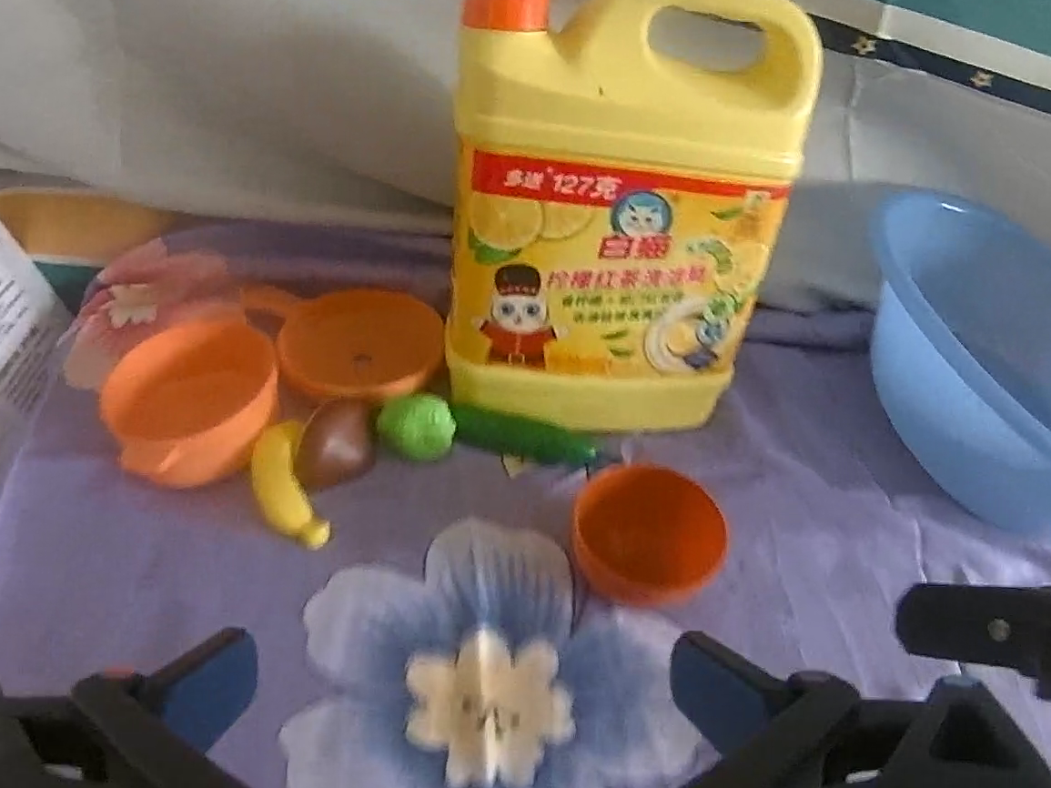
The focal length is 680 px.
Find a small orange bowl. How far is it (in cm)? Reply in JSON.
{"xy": [647, 535], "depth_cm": 28.8}
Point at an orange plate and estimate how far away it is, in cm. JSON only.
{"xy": [361, 344], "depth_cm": 36.2}
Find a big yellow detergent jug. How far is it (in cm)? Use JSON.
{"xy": [627, 207], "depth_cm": 25.0}
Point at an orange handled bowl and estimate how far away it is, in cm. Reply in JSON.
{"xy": [190, 399], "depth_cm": 33.8}
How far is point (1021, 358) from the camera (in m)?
0.39
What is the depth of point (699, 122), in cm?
22.2
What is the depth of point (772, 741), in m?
0.08
